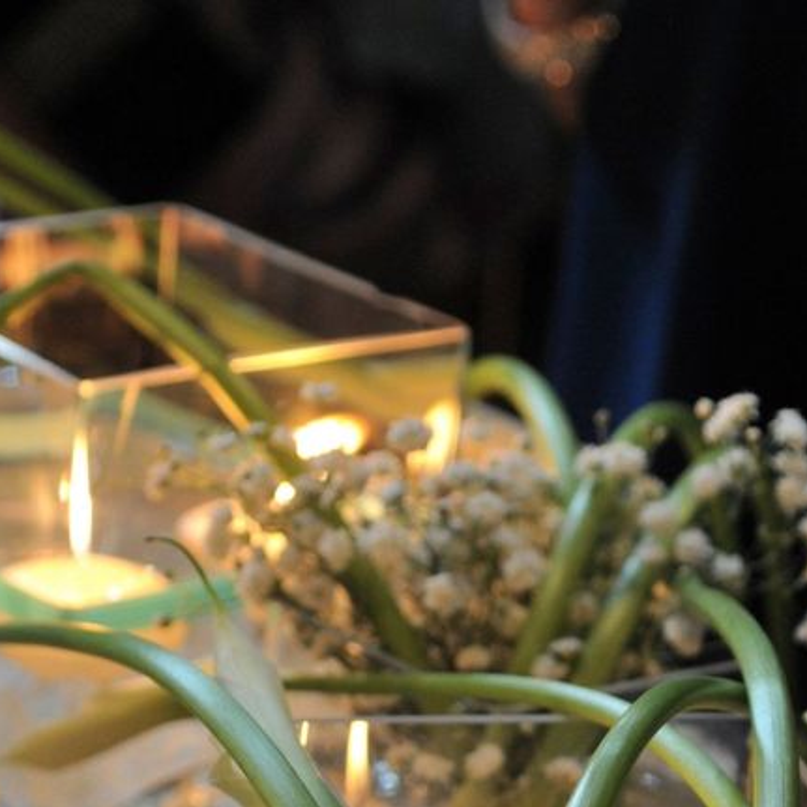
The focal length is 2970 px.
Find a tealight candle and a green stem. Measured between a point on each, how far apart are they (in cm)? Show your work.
Tealight candle: at (83, 579), depth ≈ 70.7 cm
Green stem: at (588, 710), depth ≈ 57.0 cm
Offset in the image plane ≈ 11.8 cm
Depth offset = 70.7 - 57.0 = 13.7 cm
Distance = √(offset in the image plane² + depth offset²) = √(11.8² + 13.7²) = 18.1 cm
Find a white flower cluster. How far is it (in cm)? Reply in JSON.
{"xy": [510, 538], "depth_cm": 63.2}
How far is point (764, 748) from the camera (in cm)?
53.8
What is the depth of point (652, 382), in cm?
79.1
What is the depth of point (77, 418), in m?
0.68
